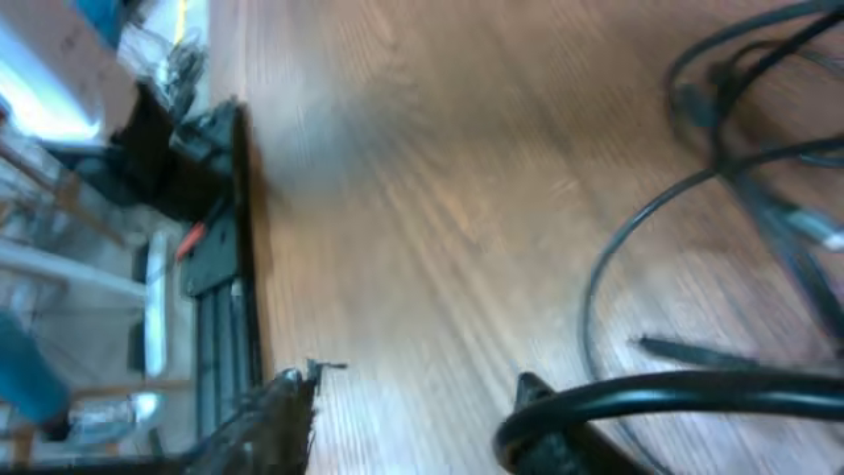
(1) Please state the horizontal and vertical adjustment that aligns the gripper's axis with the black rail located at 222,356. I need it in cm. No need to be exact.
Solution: 17 centimeters left / 17 centimeters down
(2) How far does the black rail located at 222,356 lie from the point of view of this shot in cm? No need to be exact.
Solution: roughly 36 centimeters
